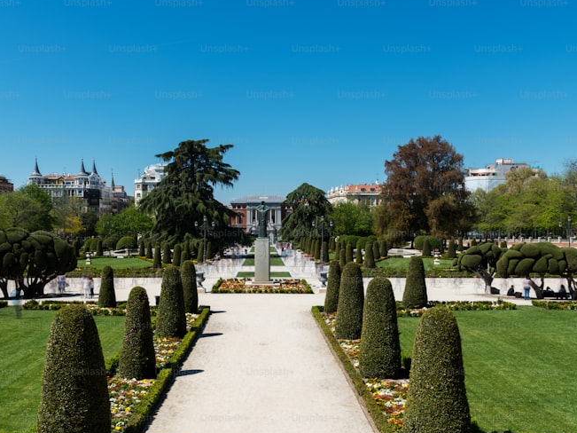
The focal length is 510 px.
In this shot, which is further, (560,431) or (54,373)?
(560,431)

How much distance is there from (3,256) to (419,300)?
1663 centimetres

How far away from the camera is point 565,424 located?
851cm

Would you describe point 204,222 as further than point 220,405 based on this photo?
Yes

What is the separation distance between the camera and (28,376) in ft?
34.1

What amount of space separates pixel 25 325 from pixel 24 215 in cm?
5226

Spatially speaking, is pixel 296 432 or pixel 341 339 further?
pixel 341 339

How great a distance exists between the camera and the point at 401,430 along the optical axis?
7.53m

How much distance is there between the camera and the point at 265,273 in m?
27.9

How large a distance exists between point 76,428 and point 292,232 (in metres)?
62.9

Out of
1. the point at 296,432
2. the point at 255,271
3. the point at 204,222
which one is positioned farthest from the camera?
the point at 204,222

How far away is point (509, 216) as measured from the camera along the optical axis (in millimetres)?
78757

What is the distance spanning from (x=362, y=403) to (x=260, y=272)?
1875 centimetres

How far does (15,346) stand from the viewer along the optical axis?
13.0 metres

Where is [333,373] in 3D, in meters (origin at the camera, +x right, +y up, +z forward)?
(1.01, -3.53, 11.35)

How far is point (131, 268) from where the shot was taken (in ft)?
120

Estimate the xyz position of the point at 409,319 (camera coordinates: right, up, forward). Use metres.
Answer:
(4.29, -3.70, 18.21)

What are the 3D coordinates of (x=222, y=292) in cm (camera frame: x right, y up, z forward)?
(-326, -376, 2482)

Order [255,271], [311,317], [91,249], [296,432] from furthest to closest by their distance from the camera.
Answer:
[91,249] > [255,271] > [311,317] > [296,432]

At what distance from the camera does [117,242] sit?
2488 inches

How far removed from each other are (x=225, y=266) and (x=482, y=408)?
3217 centimetres

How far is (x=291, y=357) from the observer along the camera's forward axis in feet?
41.7

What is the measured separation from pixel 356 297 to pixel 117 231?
2741 inches
